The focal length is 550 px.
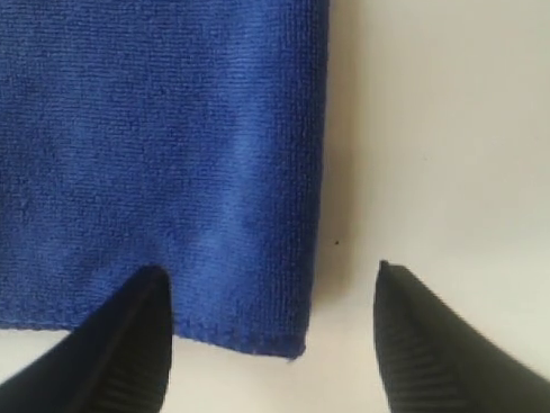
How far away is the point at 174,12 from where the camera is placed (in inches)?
5.45

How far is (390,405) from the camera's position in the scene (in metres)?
0.112

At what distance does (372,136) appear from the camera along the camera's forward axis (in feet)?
0.458

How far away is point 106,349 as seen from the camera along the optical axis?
85 mm

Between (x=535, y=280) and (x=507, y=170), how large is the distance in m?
0.028

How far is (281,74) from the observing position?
13.0 cm

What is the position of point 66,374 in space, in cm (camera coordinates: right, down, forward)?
(-2.9, 2.3, 7.8)

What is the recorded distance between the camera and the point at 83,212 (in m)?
0.147

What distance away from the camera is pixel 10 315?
153 mm

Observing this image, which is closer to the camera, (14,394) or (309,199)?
(14,394)

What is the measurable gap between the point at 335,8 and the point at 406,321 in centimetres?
8.0

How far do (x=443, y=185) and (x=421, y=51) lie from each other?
3.4 centimetres

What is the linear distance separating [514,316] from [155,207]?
94mm

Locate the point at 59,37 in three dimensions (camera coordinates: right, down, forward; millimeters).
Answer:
(-57, -44, 142)

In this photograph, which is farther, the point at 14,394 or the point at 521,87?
the point at 521,87

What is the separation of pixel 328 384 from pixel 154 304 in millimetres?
65

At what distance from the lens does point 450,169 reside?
13.9 cm

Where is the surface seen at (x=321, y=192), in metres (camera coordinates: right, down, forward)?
(0.012, -0.004, 0.143)

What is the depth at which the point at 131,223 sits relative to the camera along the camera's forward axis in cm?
14.7

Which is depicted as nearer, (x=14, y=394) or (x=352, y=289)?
(x=14, y=394)

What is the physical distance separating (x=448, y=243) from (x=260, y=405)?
0.065 meters
